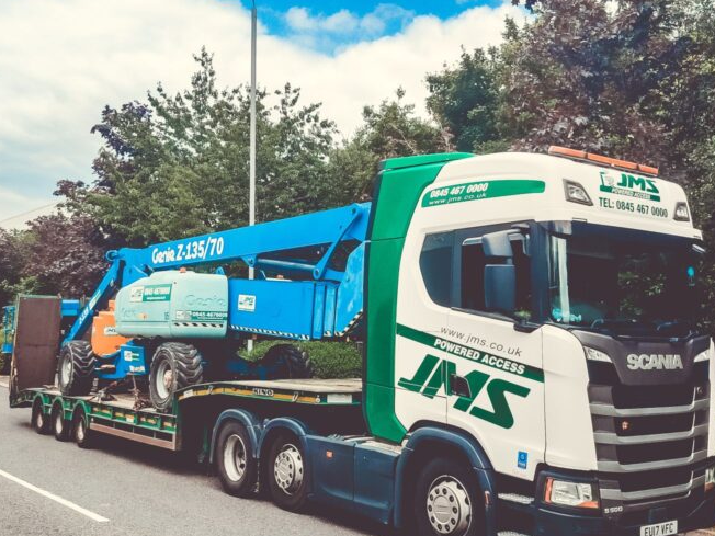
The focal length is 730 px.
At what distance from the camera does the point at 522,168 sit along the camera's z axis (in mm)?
6305

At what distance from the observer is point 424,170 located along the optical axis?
287 inches

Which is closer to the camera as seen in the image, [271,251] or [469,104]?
[271,251]

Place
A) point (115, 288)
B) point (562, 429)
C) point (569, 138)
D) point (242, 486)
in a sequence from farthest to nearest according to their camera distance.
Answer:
1. point (115, 288)
2. point (569, 138)
3. point (242, 486)
4. point (562, 429)

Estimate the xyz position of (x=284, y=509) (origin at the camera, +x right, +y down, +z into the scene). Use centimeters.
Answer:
(-84, 277, 826)

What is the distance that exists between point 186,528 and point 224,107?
1922cm

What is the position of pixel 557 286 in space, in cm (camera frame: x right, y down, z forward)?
(162, 15, 586)

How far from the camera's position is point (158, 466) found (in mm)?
11268

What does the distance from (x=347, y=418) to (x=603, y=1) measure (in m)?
8.66

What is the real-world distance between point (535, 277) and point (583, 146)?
6771mm

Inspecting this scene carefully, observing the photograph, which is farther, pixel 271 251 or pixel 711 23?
pixel 711 23

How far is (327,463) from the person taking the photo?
25.0 ft

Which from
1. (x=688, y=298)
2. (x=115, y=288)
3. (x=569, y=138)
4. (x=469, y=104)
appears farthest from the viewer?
(x=469, y=104)

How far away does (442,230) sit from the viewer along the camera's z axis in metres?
6.88

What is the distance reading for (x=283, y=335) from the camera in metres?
9.43

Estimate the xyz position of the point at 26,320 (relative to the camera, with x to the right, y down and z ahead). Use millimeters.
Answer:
(-6867, 1099, 15118)

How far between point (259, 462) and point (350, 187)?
53.8 ft

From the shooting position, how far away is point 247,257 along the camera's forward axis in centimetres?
999

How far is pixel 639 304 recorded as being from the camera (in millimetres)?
6373

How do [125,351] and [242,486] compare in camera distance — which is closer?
[242,486]

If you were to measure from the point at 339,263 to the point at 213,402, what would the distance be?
2640 mm

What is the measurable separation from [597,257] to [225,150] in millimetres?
17008

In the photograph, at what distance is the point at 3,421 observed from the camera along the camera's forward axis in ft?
53.8
